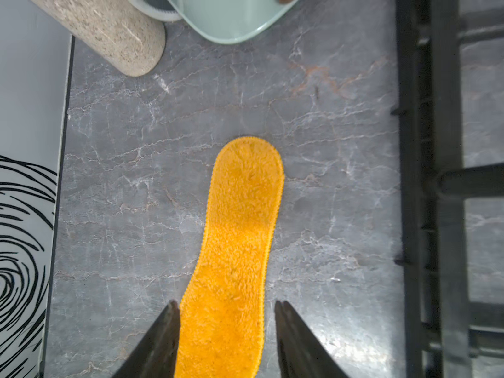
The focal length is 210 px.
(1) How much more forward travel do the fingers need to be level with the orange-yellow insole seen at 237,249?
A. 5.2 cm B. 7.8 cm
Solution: B. 7.8 cm
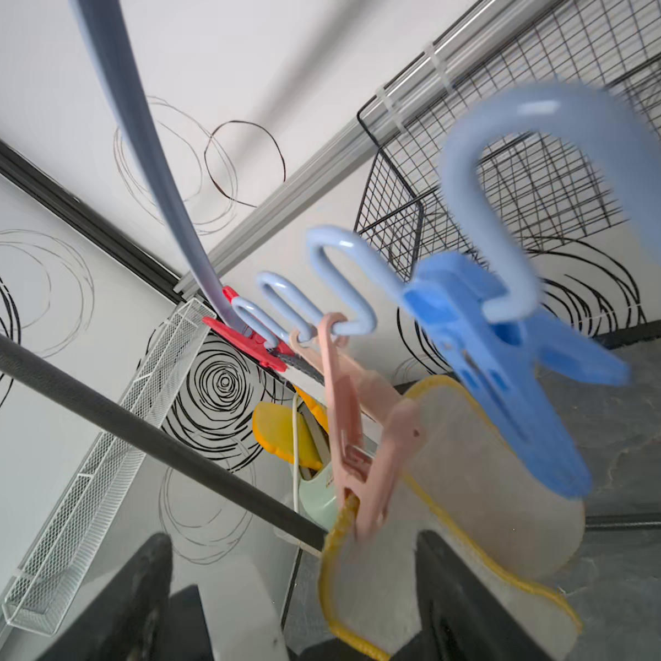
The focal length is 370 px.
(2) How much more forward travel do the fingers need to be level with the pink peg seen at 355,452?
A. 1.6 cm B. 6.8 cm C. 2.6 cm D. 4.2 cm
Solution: D. 4.2 cm
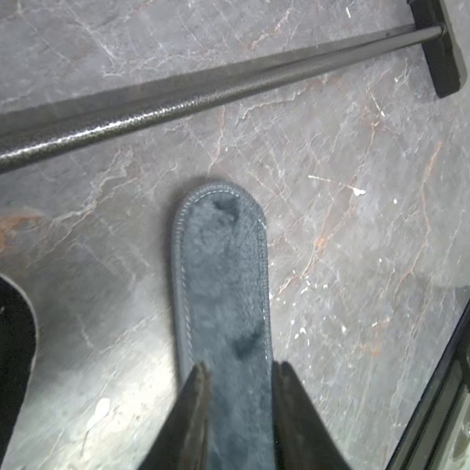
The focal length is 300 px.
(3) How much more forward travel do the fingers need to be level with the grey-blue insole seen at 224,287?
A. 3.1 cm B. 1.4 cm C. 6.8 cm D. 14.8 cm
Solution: C. 6.8 cm
